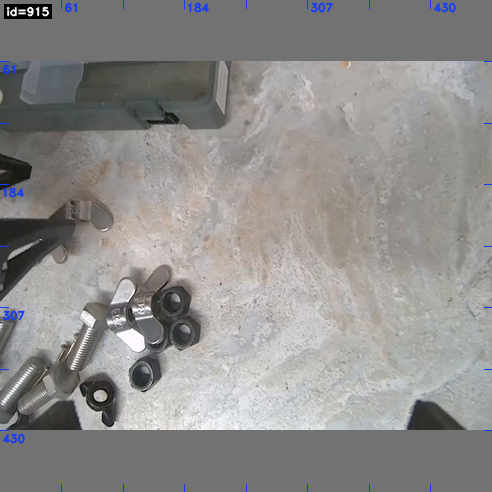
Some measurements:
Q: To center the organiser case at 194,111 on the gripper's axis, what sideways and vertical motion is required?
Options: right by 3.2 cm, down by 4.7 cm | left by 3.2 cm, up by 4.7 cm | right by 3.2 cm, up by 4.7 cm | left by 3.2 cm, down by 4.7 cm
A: left by 3.2 cm, up by 4.7 cm
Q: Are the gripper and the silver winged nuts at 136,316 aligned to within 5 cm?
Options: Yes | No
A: No
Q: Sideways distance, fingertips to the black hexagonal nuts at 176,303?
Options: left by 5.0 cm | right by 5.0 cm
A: left by 5.0 cm
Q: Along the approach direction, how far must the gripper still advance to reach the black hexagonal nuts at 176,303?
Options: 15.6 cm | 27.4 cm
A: 15.6 cm
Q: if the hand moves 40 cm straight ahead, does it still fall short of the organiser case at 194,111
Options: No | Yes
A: No
